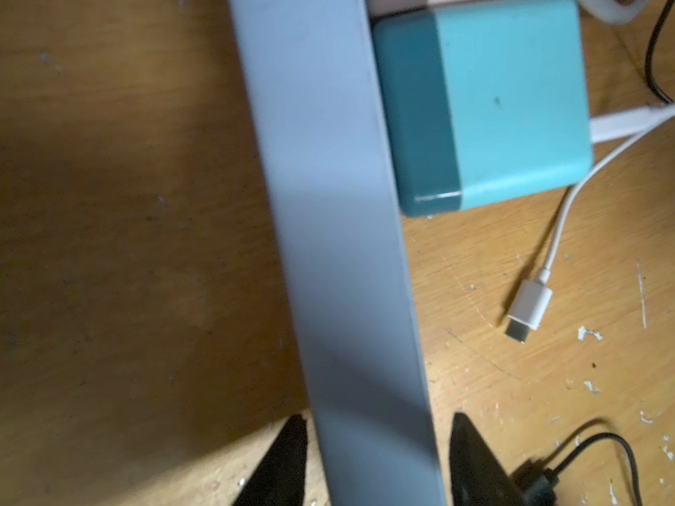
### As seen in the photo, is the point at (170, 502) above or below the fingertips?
In the photo, the point at (170, 502) is below the fingertips.

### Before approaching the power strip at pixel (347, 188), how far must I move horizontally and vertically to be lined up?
Shift 0.2 in left and 2.6 in up.

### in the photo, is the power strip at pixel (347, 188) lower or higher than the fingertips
The power strip at pixel (347, 188) is higher in the photo.

